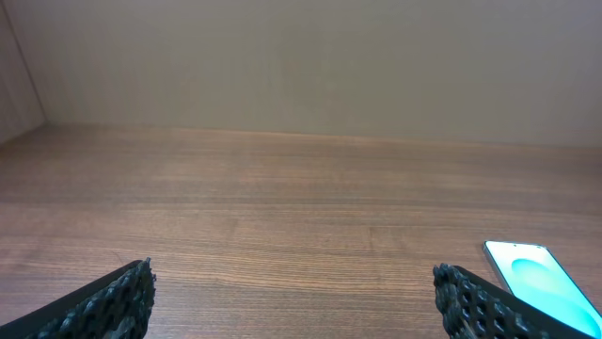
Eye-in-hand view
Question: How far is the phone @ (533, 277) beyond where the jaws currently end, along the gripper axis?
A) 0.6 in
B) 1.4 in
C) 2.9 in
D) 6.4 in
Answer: D

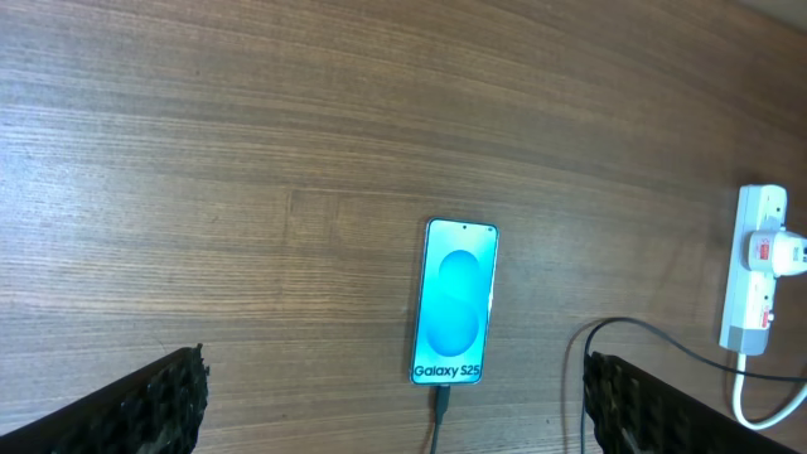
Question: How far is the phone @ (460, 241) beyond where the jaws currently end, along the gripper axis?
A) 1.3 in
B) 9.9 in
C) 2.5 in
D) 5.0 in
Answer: B

